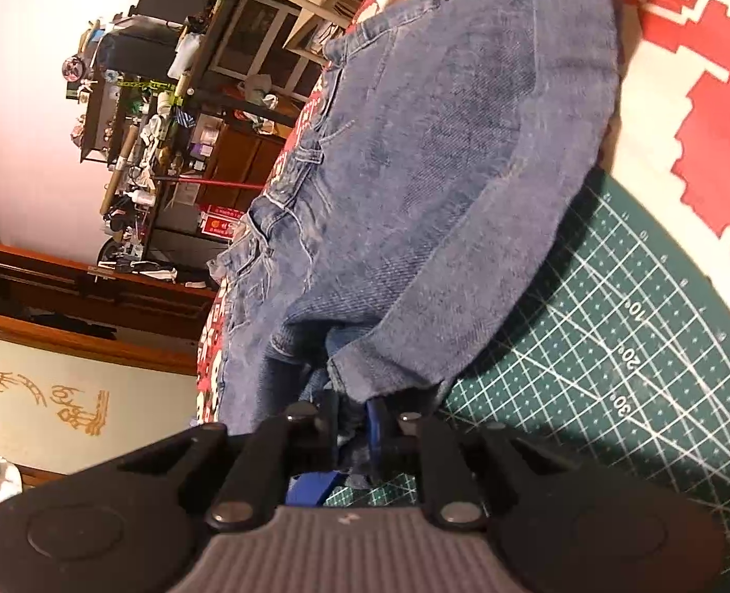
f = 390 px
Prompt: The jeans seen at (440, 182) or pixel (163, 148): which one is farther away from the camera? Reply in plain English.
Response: Farther: pixel (163, 148)

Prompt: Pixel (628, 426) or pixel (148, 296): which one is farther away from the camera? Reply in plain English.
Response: Farther: pixel (148, 296)

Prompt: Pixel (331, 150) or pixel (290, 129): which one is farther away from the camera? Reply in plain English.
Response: Farther: pixel (290, 129)

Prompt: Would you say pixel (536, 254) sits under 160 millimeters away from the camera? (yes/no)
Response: Yes

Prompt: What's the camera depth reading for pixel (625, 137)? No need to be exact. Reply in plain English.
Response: I'd say 106 millimeters.

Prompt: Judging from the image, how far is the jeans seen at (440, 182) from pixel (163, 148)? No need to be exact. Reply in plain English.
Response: roughly 1917 millimeters

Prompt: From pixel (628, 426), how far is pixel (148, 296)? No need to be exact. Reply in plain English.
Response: 2759 millimeters or so.

